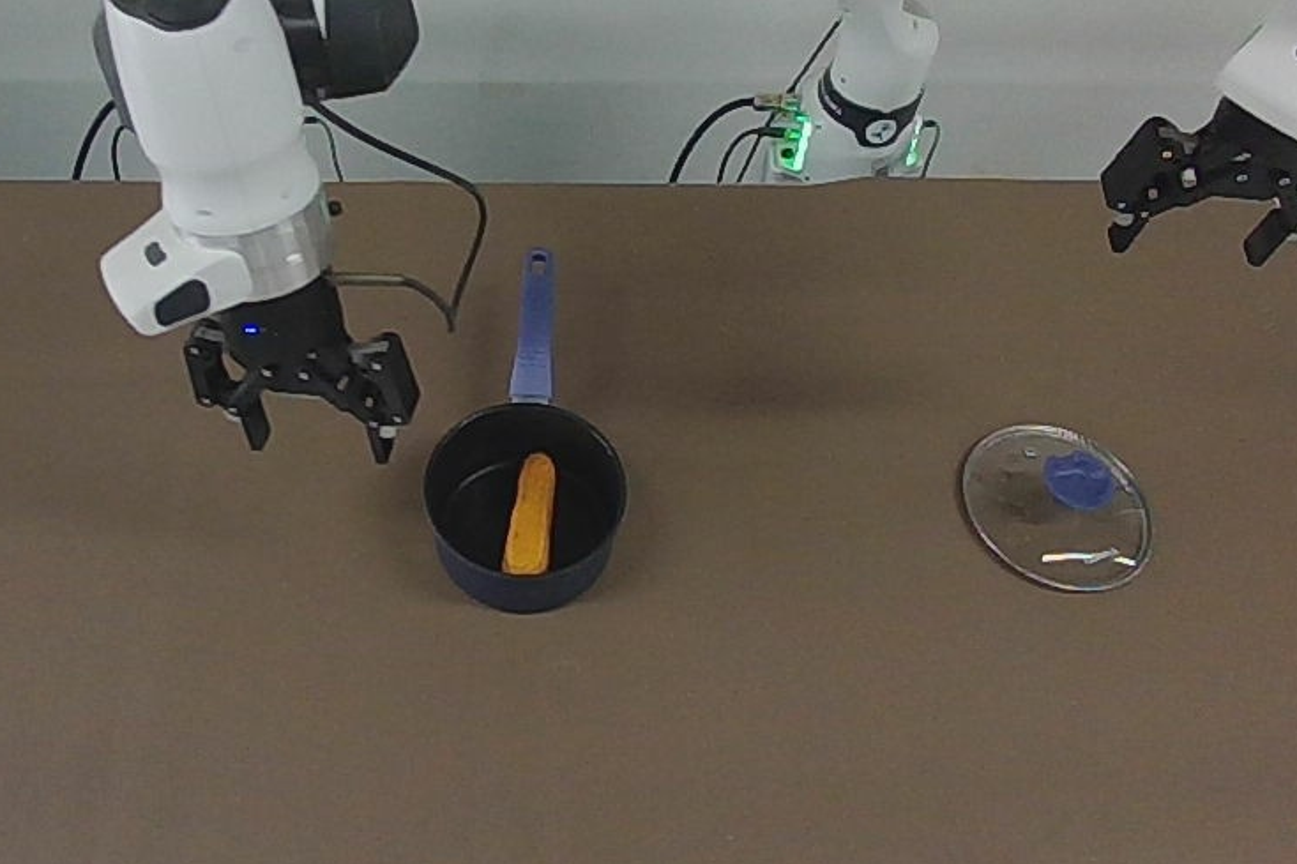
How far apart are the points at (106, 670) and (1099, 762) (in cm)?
80.6
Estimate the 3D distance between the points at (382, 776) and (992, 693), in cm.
50.2
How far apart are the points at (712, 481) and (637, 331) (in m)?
0.189
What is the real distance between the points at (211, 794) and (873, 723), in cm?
52.9
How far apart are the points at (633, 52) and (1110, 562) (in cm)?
120.9
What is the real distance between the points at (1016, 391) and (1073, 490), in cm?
14.2
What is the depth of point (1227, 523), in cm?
99.3
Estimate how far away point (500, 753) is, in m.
0.862
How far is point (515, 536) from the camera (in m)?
0.932
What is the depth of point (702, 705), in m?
0.884
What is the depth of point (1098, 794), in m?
0.846
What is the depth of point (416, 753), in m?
0.861
